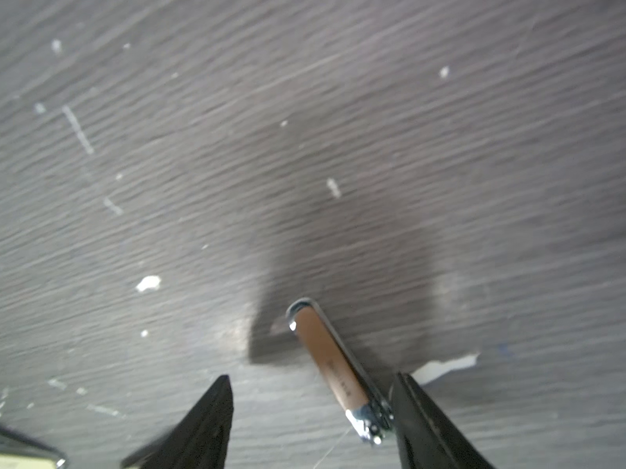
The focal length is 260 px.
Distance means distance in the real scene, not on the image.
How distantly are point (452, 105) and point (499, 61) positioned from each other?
1.5 centimetres

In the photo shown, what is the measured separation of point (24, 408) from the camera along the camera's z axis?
142 mm

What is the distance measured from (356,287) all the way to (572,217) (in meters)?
0.067

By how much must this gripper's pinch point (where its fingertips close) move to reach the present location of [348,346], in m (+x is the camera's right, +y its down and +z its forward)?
(0.009, -0.012, 0.002)

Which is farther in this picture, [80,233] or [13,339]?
[13,339]

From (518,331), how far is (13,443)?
0.818 feet

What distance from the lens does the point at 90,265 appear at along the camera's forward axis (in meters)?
0.111

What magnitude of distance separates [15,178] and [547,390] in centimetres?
21.1

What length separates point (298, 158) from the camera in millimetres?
85

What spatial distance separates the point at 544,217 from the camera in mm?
75

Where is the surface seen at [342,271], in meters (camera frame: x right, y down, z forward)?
(0.010, 0.012, 0.091)

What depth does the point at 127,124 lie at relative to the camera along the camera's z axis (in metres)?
0.094

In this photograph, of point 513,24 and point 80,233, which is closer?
point 513,24

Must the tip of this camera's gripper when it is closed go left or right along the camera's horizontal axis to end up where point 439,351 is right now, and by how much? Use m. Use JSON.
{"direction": "right", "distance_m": 0.040}

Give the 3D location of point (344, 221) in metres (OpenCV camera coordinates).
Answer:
(0.010, -0.004, 0.087)

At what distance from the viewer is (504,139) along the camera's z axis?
73 millimetres

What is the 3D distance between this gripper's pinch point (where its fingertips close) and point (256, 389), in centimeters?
3.3

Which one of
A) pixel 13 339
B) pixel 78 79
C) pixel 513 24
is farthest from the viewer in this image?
pixel 13 339

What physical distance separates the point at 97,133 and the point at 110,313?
6.8 centimetres

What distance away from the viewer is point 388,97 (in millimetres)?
76

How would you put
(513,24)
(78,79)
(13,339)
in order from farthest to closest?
(13,339) → (78,79) → (513,24)

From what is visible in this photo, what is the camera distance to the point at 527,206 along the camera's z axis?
0.247 ft

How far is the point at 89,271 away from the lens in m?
0.112

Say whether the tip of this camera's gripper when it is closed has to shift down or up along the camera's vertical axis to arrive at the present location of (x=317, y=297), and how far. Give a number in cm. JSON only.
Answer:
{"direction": "up", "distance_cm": 3.0}

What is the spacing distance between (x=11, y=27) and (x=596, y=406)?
231 millimetres

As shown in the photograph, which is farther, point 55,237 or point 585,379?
point 55,237

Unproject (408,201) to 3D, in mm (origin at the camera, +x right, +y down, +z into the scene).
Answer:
(30, -10, 82)
